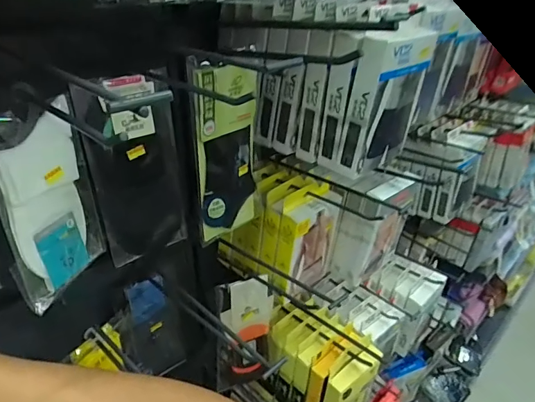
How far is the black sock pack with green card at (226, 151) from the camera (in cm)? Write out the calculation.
Edges: (222, 65), (232, 230)
Physical span ≈ 22.1 cm
Span in the image = sqrt((232 - 222)^2 + (230 - 65)^2) = 165 px
Focal length ≈ 430 px
Depth = focal length * physical span / span in the image = 430 * 22.1 / 165 = 57.6 cm
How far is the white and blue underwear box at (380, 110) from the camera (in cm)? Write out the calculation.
Edges: (402, 27), (369, 170)
Physical span ≈ 18.8 cm
Span in the image = sqrt((402 - 369)^2 + (170 - 27)^2) = 147 px
Depth = focal length * physical span / span in the image = 430 * 18.8 / 147 = 55.0 cm
